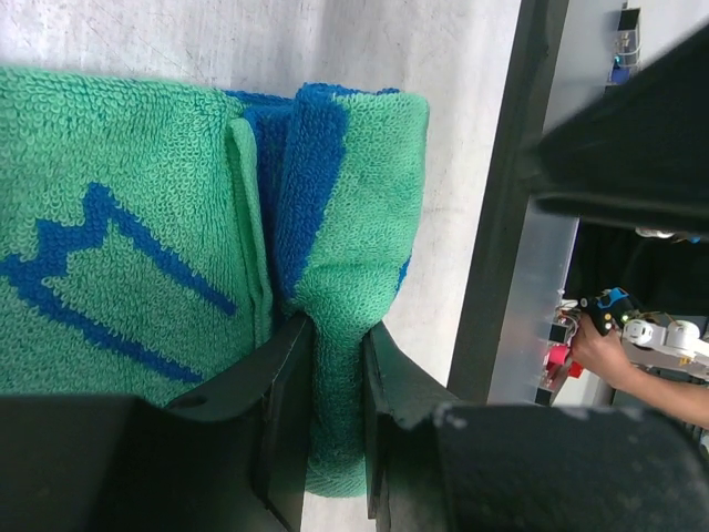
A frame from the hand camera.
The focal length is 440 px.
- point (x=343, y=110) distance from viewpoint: 107 millimetres.
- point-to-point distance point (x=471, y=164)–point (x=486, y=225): 69 millimetres.
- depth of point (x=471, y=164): 288 millimetres.
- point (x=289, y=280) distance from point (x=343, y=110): 48 millimetres.
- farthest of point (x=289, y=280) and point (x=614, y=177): Point (x=289, y=280).
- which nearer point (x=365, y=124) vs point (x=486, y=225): Point (x=365, y=124).
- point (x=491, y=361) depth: 446 millimetres.
